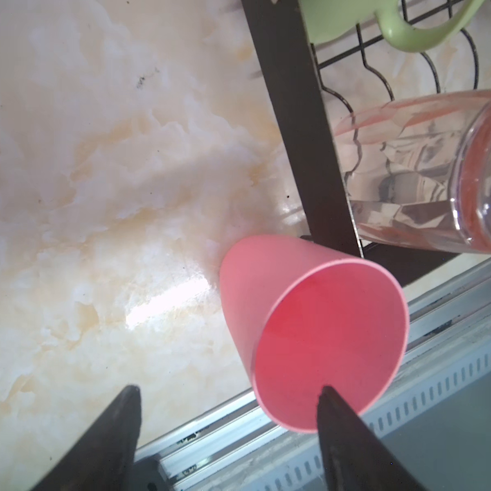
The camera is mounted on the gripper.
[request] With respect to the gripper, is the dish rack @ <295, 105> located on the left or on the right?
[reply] Right
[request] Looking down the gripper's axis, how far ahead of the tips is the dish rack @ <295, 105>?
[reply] 98 millimetres
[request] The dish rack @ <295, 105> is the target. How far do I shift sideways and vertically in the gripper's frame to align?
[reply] Right by 38 millimetres, then up by 85 millimetres
